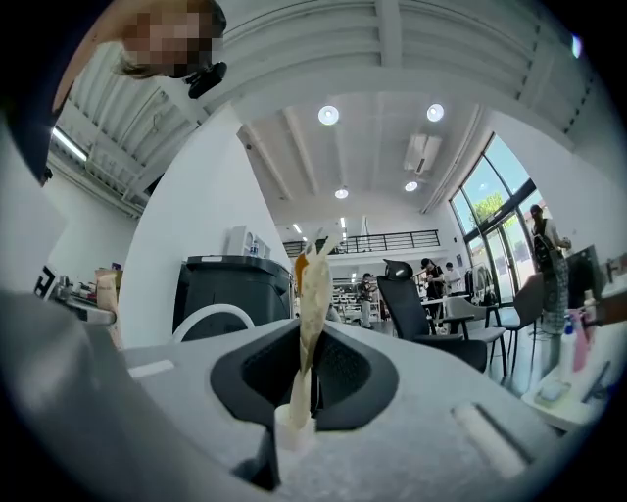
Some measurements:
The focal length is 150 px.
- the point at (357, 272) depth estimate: 5.86m
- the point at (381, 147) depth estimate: 4.17m
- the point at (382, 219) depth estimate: 5.99m
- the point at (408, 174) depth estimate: 4.77m
